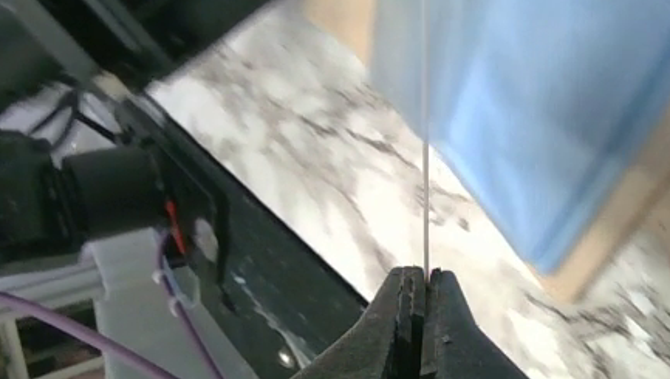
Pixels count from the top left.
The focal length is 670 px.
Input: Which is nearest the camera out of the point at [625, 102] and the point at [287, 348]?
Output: The nearer one is the point at [625, 102].
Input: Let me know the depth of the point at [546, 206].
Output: Somewhere near 191 millimeters.
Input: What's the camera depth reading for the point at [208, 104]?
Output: Maybe 423 millimeters.
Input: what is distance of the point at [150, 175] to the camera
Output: 492 millimeters, roughly.
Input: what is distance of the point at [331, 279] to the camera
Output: The camera is 339 millimeters from the point at [331, 279].
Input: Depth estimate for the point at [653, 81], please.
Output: 152 millimeters, roughly.
